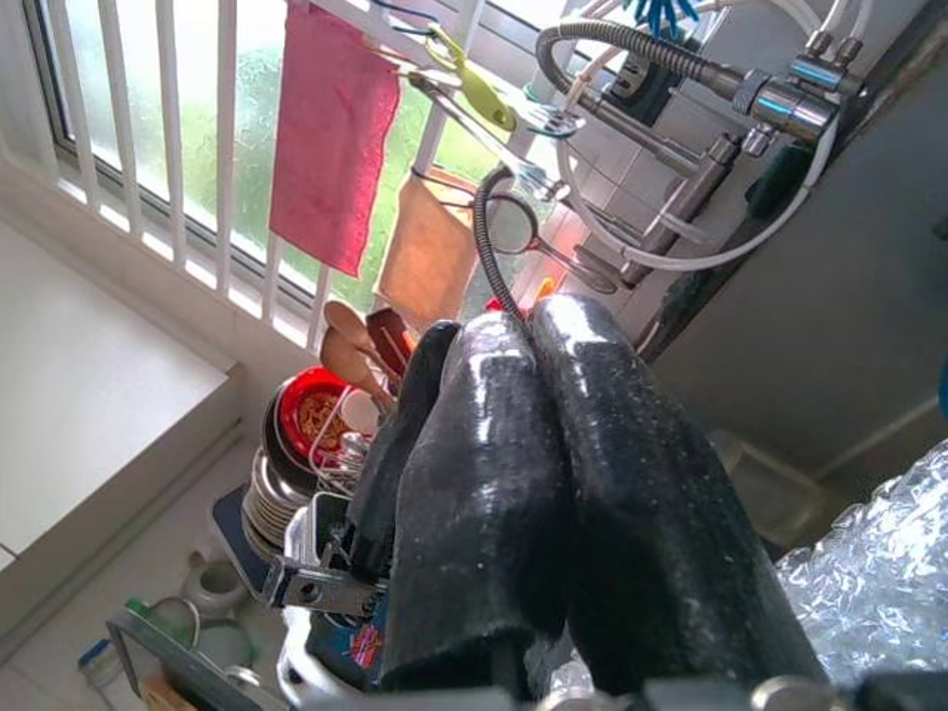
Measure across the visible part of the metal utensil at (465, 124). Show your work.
Real size ≈ 20.0 cm
Opposite edges: (408, 80), (561, 198)
Size in the image = sqrt((561 - 408)^2 + (198 - 80)^2) = 193 px
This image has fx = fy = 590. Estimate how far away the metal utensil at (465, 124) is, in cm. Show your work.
Depth = focal length * real size / size in the image = 590 * 20.0 / 193 = 61.1 cm
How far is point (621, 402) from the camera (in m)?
0.06
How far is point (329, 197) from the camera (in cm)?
79.9
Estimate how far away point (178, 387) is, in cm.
113.1
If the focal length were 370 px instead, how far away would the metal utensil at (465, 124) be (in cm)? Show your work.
Depth = focal length * real size / size in the image = 370 * 20.0 / 193 = 38.3 cm
